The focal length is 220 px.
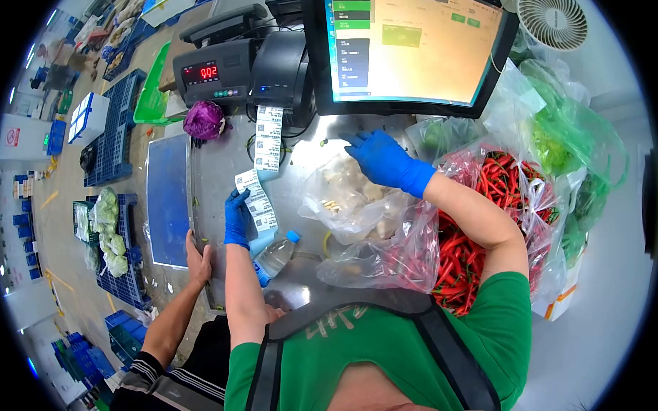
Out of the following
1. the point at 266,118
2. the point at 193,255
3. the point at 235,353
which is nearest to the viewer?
the point at 235,353

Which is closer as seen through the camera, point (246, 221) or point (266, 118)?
point (266, 118)

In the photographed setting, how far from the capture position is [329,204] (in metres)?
0.426

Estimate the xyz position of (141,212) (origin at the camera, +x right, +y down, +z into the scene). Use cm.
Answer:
(-164.1, 5.9, 139.1)

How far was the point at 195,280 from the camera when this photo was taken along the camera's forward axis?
0.495 meters

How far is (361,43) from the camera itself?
0.984 ft

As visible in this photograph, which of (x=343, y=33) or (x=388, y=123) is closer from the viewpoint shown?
(x=343, y=33)

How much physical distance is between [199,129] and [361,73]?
0.410 meters

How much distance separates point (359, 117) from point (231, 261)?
46.6 cm

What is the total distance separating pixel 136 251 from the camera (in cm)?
133.9

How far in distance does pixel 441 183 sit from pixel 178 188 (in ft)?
3.150

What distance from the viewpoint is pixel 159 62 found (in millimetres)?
1031

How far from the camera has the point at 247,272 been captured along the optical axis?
42.8cm

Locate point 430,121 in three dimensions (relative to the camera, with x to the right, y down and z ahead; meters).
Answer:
(0.241, -0.200, 0.453)

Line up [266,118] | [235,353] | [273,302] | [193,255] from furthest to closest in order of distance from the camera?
[273,302]
[193,255]
[266,118]
[235,353]

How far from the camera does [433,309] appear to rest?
245mm

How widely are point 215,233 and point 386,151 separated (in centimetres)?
50.0

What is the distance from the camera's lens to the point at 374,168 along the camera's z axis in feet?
1.183

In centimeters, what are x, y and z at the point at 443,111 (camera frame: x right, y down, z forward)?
(28.0, -22.9, 44.6)

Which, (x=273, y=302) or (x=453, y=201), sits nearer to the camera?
(x=453, y=201)

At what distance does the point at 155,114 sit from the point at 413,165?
175.6 cm

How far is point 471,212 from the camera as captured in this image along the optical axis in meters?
0.280

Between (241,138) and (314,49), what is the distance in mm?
331
